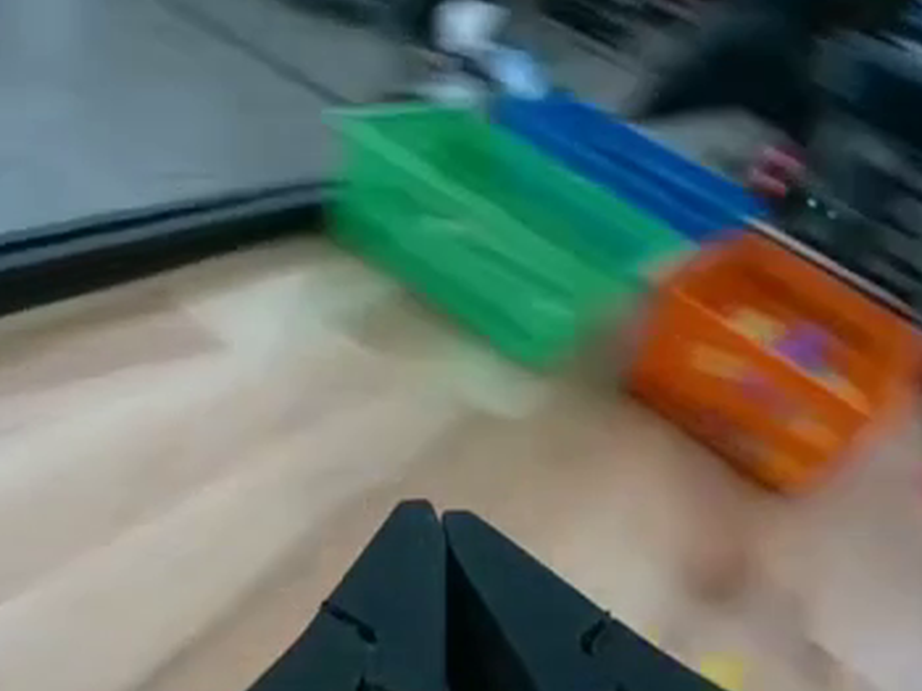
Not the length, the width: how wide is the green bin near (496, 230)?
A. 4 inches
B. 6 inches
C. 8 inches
B
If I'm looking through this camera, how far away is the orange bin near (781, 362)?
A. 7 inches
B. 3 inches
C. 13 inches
C
